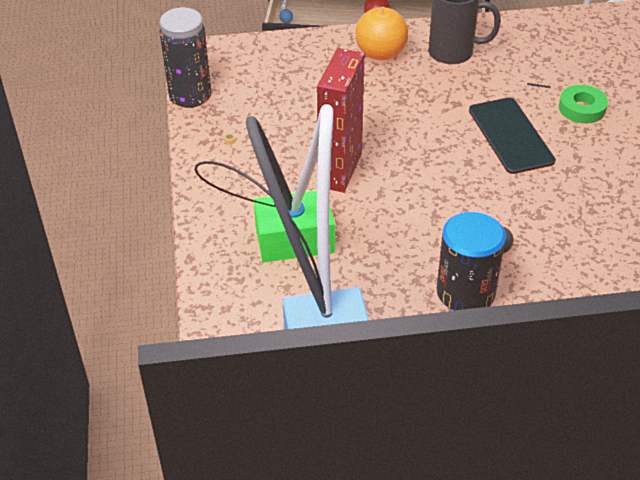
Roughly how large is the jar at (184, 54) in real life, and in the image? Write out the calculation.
True size ~ 14.7 cm
Edge pixels: (179, 8), (191, 107)
Size in the image = sqrt((191 - 179)**2 + (107 - 8)**2) = 100 px
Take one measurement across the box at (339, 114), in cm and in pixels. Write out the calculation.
True size ~ 19.5 cm
Edge pixels: (337, 191), (341, 48)
Size in the image = sqrt((341 - 337)**2 + (191 - 48)**2) = 143 px
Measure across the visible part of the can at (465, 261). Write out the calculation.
True size ~ 7.1 cm
Edge pixels: (439, 258), (500, 265)
Size in the image = sqrt((500 - 439)**2 + (265 - 258)**2) = 61 px
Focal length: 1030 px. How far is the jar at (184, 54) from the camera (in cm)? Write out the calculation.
Distance from the camera = focal length * true size / size in the image = 1030 * 14.7 / 100 = 151.4 cm
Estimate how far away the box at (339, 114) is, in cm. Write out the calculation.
Distance from the camera = focal length * true size / size in the image = 1030 * 19.5 / 143 = 140.5 cm
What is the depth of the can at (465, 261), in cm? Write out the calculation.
Distance from the camera = focal length * true size / size in the image = 1030 * 7.1 / 61 = 119.9 cm
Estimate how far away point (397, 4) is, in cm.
299.4
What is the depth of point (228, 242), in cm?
134.8
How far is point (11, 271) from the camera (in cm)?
161.5
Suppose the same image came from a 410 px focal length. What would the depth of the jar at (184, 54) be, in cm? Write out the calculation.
Distance from the camera = focal length * true size / size in the image = 410 * 14.7 / 100 = 60.3 cm
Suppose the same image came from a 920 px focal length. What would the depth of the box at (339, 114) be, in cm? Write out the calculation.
Distance from the camera = focal length * true size / size in the image = 920 * 19.5 / 143 = 125.5 cm
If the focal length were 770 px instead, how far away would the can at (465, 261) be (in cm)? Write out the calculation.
Distance from the camera = focal length * true size / size in the image = 770 * 7.1 / 61 = 89.6 cm
